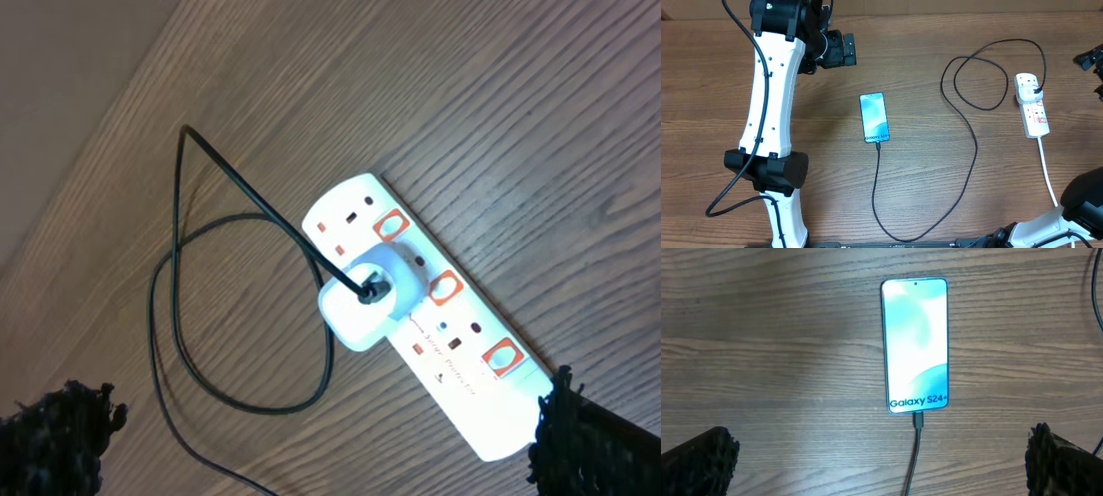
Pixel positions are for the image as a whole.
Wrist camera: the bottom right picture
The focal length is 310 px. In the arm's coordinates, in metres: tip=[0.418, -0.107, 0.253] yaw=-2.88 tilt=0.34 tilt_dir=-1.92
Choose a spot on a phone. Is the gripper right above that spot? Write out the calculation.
Phone: pixel (915, 345)
Spot straight below the gripper: (838, 323)
Gap right in the picture: about 0.087 m
Gap up in the picture: about -0.024 m
Picture right, in the arm's axes = (cos(yaw), sin(yaw)) = (cos(-2.88), sin(-2.88)) = (-0.966, -0.259)
Picture up, in the arm's axes = (-sin(yaw), cos(yaw)) = (0.259, -0.966)
Move = gap right * picture right + gap up * picture up = 0.087 * (-0.966, -0.259) + (-0.024) * (0.259, -0.966) = (-0.090, 0.001) m
New position = tip + move = (0.418, -0.107) + (-0.090, 0.001) = (0.328, -0.106) m
Distance to move = sqrt((-0.090)^2 + 0.001^2) = 0.090 m
Lined up (within 0.02 m)? 0.090 >= 0.02, so no
